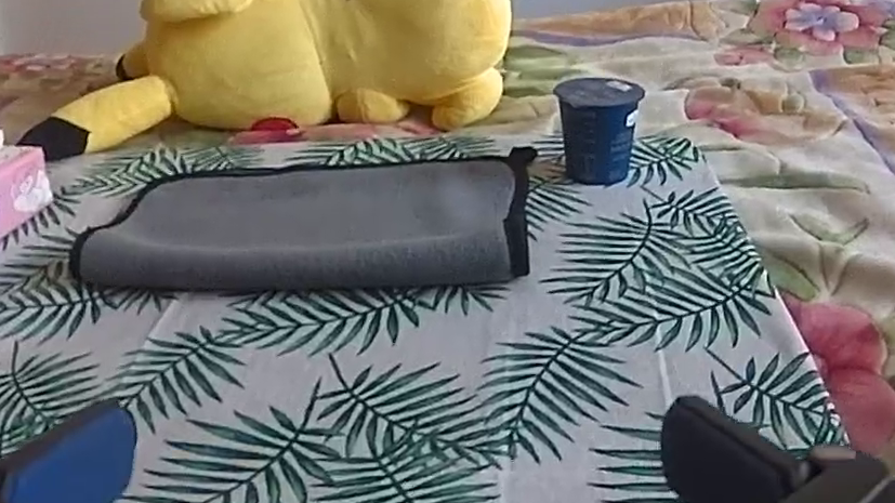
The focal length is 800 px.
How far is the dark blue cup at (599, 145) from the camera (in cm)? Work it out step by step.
Real size ≈ 8.1 cm
Edges: (599, 77), (599, 184)
Size in pixels = 184 − 77 = 107 px
Depth = focal length × real size / size in pixels = 800 × 8.1 / 107 = 60.6 cm
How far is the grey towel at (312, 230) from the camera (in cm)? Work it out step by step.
Real size ≈ 29.8 cm
Edges: (72, 250), (524, 214)
Size in pixels = √((524 − 72)² + (250 − 214)²) = 453 px
Depth = focal length × real size / size in pixels = 800 × 29.8 / 453 = 52.6 cm
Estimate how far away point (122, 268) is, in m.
0.491
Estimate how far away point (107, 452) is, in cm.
11.5
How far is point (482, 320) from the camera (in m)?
0.436
